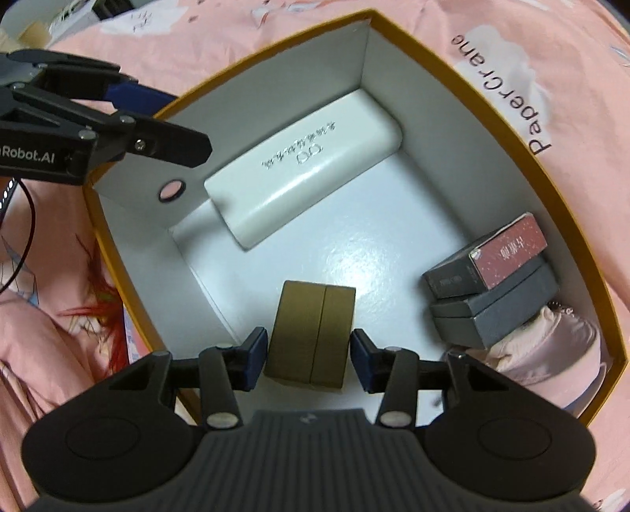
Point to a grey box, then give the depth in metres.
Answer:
(495, 311), 0.143 metres

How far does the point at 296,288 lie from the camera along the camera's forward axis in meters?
0.158

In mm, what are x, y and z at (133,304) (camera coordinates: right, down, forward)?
(-84, 18, 122)

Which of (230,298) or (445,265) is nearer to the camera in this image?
(445,265)

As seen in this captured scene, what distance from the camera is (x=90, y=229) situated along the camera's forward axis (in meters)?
0.254

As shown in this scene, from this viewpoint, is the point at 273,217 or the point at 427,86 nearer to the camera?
the point at 427,86

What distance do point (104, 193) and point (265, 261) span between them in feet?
0.452

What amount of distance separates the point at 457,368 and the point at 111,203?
204mm

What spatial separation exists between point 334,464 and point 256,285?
20.2cm

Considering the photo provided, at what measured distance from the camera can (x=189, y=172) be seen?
202mm

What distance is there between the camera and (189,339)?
162mm

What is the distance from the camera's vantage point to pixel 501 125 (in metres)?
0.121

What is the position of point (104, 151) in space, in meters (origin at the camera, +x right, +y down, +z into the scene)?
(-0.084, -0.047, 0.094)

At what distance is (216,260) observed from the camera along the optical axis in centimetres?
24.3

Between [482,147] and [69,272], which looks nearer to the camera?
[482,147]

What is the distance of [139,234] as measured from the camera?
0.178 meters

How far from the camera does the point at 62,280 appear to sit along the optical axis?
23.9 centimetres

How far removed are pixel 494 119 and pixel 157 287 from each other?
0.216 metres
